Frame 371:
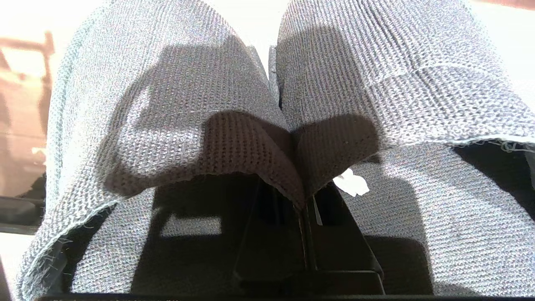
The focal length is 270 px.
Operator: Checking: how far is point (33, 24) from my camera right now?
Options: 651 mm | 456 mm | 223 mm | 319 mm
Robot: 456 mm
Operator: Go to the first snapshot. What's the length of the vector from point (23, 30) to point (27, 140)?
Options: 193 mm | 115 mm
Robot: 193 mm
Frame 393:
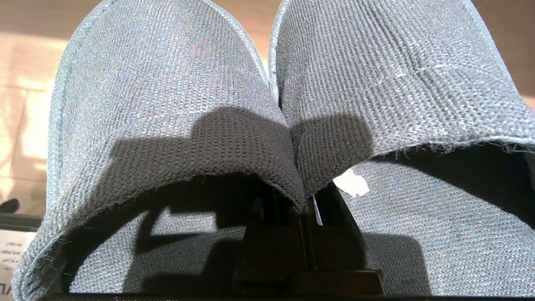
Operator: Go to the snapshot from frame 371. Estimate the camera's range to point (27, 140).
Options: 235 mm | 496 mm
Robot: 496 mm
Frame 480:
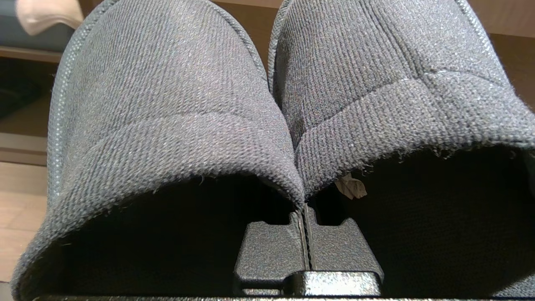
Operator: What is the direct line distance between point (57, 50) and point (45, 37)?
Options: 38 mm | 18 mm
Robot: 38 mm
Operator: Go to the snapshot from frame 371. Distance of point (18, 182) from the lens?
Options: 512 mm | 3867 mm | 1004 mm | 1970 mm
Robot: 512 mm
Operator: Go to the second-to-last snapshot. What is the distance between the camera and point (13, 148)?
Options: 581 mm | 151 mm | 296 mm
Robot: 581 mm
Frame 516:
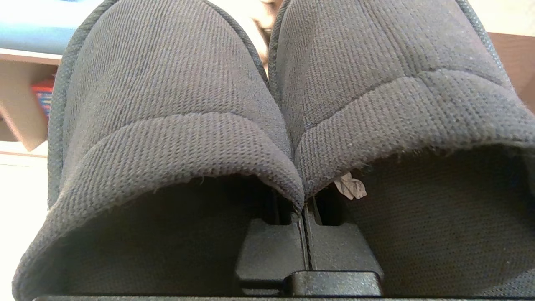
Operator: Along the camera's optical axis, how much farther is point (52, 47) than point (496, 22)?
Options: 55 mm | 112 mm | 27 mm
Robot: 112 mm
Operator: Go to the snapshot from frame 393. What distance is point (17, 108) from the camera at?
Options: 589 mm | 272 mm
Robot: 589 mm
